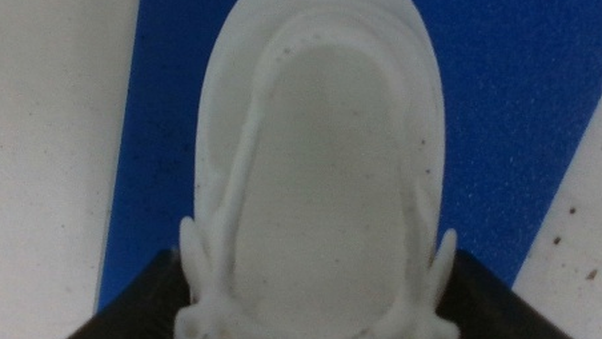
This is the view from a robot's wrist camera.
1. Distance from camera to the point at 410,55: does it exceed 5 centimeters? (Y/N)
Y
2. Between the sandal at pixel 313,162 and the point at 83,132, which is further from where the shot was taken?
point at 83,132
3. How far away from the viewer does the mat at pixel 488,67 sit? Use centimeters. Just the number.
12.8
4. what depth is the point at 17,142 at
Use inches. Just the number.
5.9
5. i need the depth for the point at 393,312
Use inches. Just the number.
4.3
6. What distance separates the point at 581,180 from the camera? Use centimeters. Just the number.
13.6
